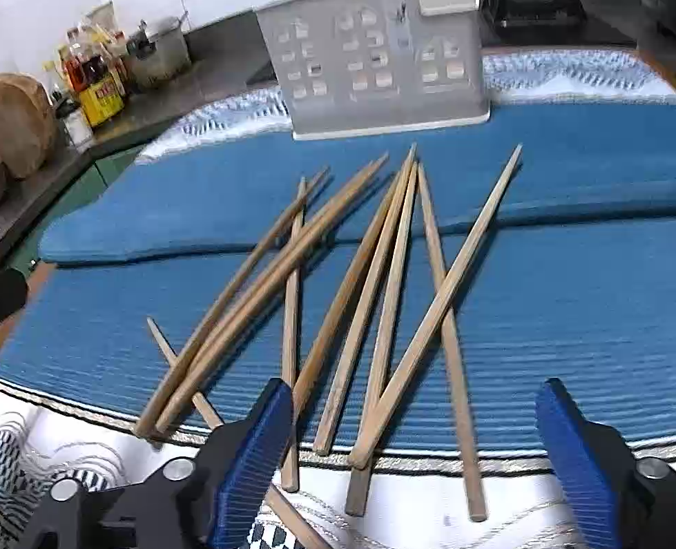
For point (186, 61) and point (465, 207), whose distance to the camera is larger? Point (186, 61).
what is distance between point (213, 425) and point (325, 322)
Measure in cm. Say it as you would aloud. Eight centimetres.
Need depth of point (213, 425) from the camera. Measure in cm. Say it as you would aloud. Twenty centimetres.
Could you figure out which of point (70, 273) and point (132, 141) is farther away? Point (132, 141).
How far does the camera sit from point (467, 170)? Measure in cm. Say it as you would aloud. Twenty-nine centimetres.
